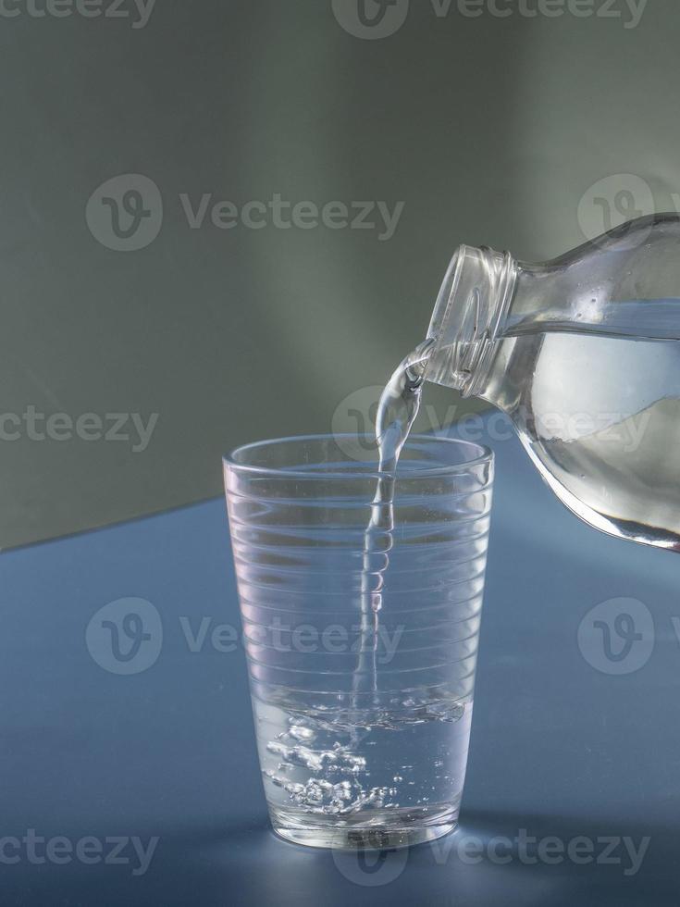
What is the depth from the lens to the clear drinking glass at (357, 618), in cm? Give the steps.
Edges: (357, 434), (357, 851)
Actual span across the view ≈ 11.4 cm
Apparent span = 851 − 434 = 417 px
Focal length ≈ 3770 px
Distance = focal length × actual span / apparent span = 3770 × 11.4 / 417 = 103.1 cm
